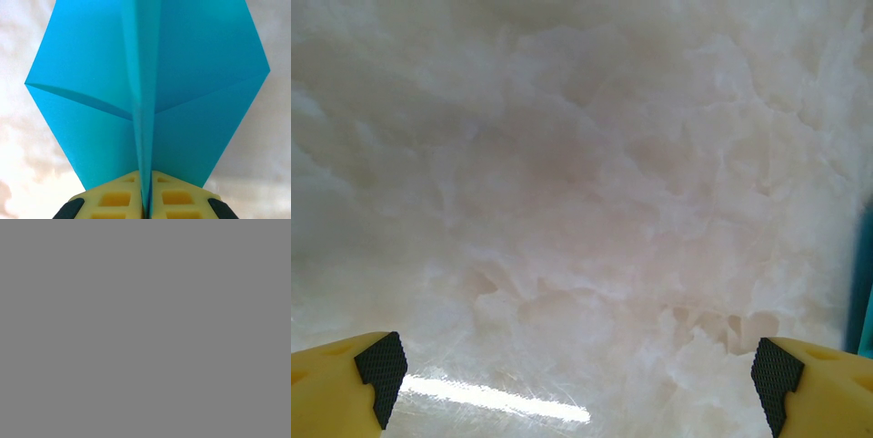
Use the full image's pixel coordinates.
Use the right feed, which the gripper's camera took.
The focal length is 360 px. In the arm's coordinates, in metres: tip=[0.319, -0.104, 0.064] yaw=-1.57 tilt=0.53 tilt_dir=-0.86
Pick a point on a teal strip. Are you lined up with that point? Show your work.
Teal strip: at (865, 284)
Where the gripper would land: (524, 294)
Error right in the image ≈ 0.221 m
Error up in the image ≈ -0.019 m (measured in the arm's xy plane; from this camera angle, the point appears above the landing spot)
Image right, in the arm's axes = (cos(yaw), sin(yaw)) = (cos(-1.57), sin(-1.57)) = (0.001, -1.000)
Image up, in the arm's axes = (-sin(yaw), cos(yaw)) = (1.000, 0.001)
Move = error right × image right + error up × image up = 0.221 × (0.001, -1.000) + (-0.019) × (1.000, 0.001) = (-0.019, -0.221) m
Target = tip + move = (0.319, -0.104) + (-0.019, -0.221) = (0.300, -0.325) m
Length of the move = √((-0.019)² + (-0.221)²) = 0.222 m
Lined up (within 0.02 m)? 0.222 ≥ 0.02, so no
